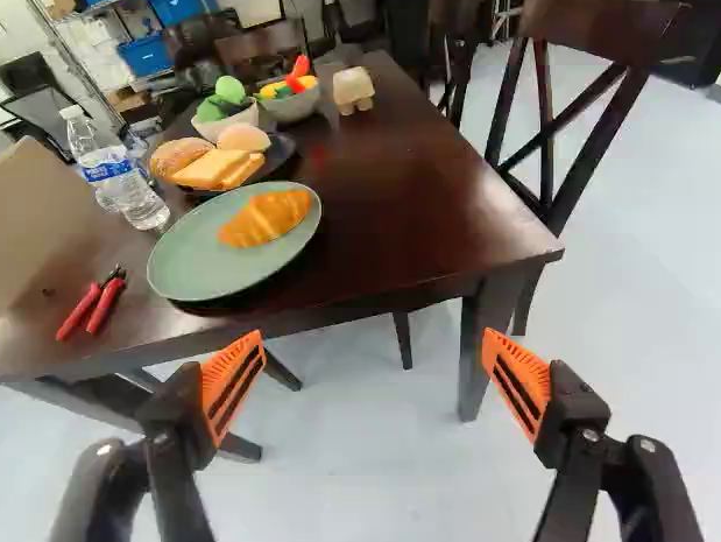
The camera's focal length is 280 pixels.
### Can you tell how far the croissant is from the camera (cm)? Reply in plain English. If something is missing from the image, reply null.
The estimated depth of the croissant from the camera is 37.3 centimeters.

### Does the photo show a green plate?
Yes.

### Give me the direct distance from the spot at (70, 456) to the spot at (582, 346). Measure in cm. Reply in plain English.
Between the spot at (70, 456) and the spot at (582, 346), the distance is 172.5 centimeters.

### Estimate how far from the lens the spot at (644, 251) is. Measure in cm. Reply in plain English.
The spot at (644, 251) has a depth from the camera of 101.4 centimeters.

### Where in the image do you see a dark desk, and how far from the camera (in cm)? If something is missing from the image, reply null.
(408, 188), 41.8 centimeters

